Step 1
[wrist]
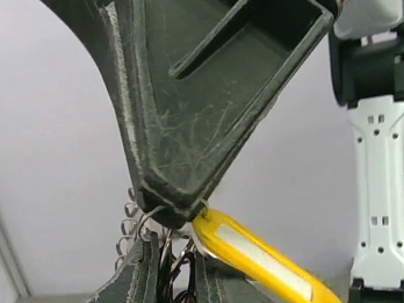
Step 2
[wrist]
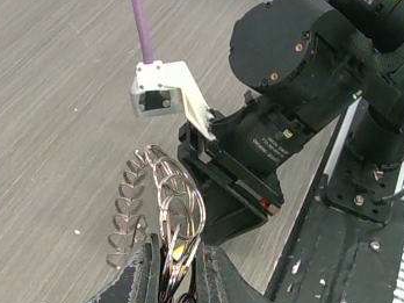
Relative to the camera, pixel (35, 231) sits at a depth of 44 cm.
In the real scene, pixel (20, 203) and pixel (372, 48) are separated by 35 cm, point to point.
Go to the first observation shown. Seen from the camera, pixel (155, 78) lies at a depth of 11 cm.
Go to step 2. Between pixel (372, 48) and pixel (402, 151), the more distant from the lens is pixel (402, 151).
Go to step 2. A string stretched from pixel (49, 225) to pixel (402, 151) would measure 38 cm.
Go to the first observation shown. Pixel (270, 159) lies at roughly 76 cm from the camera.
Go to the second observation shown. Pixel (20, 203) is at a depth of 46 cm.
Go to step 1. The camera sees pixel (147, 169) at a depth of 10 cm.
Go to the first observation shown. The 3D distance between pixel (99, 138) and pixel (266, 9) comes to 72 cm.
